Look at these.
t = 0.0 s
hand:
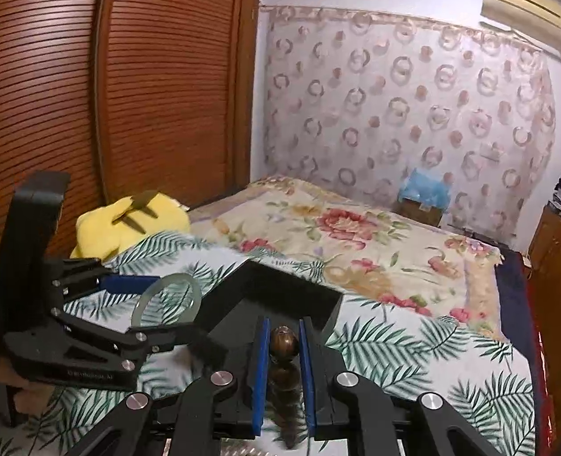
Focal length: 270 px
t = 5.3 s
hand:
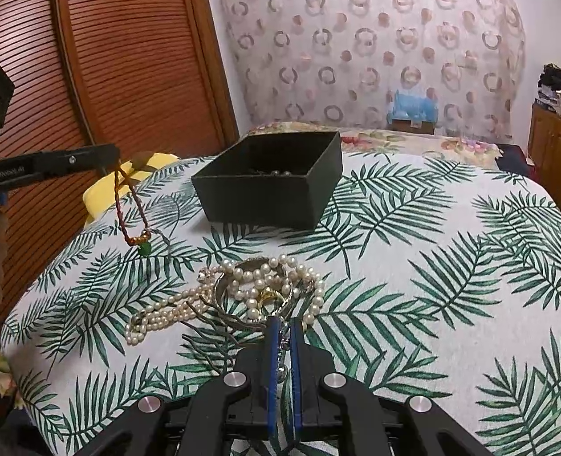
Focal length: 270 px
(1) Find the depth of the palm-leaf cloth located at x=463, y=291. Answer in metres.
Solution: 0.165 metres
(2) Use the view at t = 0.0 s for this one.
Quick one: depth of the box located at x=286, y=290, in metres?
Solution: 0.323 metres
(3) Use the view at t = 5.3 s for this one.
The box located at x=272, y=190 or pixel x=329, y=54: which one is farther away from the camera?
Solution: Pixel x=329, y=54
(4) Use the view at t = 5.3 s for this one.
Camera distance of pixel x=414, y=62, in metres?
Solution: 1.545 metres
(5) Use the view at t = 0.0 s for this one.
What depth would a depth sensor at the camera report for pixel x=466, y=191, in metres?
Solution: 1.658 metres
